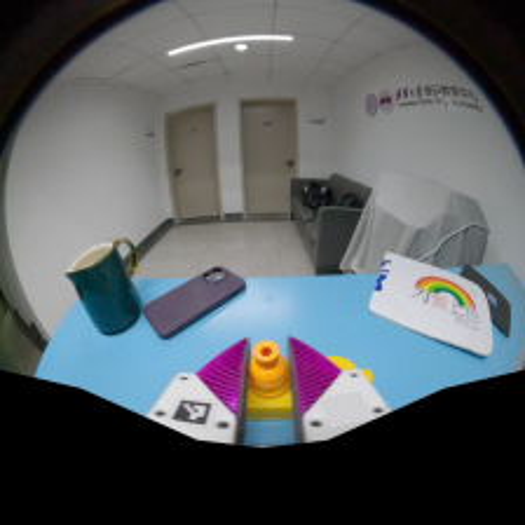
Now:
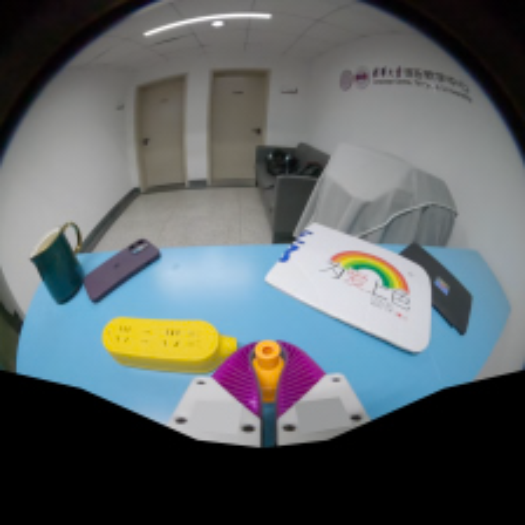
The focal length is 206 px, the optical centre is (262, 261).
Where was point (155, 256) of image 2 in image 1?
[242, 287]
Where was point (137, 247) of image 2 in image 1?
[213, 275]
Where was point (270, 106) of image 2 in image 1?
[301, 137]
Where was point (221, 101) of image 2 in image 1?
[252, 133]
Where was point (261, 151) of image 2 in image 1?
[296, 183]
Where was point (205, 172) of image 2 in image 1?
[240, 205]
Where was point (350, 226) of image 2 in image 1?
[406, 254]
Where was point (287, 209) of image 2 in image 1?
[329, 241]
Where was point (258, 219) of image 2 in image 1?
[298, 252]
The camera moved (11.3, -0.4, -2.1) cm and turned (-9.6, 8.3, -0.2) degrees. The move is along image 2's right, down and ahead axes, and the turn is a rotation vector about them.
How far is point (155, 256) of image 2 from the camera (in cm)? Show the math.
Same point in image 1: (242, 287)
Lens distortion: too large to triangulate
Depth by eye ≈ 33.7 cm
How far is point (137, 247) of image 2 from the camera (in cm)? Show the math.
Same point in image 1: (213, 275)
Lens distortion: too large to triangulate
Depth by eye ≈ 35.2 cm
